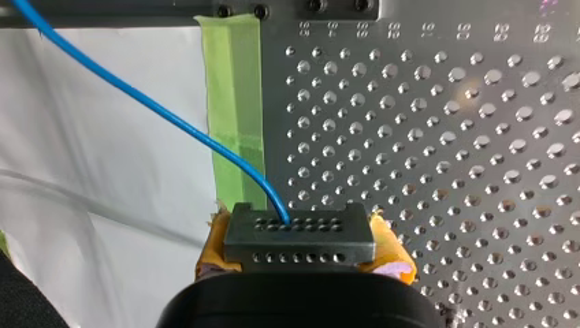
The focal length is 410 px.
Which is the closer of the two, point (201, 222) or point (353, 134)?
point (353, 134)

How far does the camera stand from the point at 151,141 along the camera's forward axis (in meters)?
0.38

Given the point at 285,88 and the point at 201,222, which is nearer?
the point at 285,88

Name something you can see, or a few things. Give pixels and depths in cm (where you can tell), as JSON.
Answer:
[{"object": "blue cable", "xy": [170, 119]}, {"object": "black connector", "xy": [298, 237], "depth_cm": 11.5}, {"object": "green tape", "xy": [235, 88], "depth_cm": 31.7}, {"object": "white sheet", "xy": [103, 178], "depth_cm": 43.1}]

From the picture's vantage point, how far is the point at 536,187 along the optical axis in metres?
0.25

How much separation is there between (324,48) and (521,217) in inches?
6.60

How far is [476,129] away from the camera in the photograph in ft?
0.84

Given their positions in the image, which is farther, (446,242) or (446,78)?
(446,242)

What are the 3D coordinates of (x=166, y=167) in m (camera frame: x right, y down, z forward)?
(-0.116, -0.008, 0.381)

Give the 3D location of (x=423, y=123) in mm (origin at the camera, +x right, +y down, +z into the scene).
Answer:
(85, -34, 267)

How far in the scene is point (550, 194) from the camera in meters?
0.25

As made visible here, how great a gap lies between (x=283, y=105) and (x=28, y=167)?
1.187 feet

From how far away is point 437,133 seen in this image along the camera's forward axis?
0.871 ft

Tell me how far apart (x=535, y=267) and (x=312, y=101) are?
185 mm

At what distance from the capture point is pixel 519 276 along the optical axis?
27.7 cm

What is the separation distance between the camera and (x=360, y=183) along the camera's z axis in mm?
301

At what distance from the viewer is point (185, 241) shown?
1.334 ft

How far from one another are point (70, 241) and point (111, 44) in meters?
0.28
